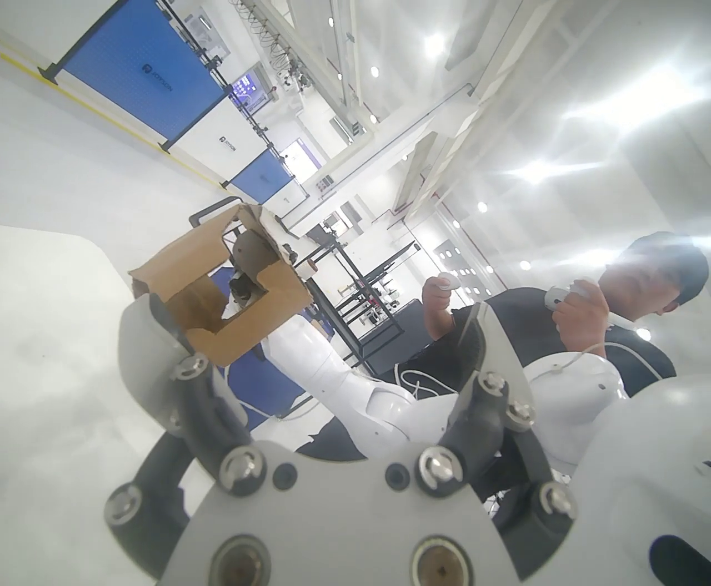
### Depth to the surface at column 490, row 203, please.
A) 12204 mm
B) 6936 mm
B

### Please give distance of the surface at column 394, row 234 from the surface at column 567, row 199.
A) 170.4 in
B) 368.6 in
A

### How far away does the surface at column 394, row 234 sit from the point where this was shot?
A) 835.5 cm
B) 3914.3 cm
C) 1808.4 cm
A

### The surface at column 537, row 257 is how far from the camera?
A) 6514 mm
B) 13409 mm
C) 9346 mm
A

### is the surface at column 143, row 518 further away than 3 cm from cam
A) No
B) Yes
B

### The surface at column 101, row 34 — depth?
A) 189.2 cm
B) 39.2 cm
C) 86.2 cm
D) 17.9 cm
A

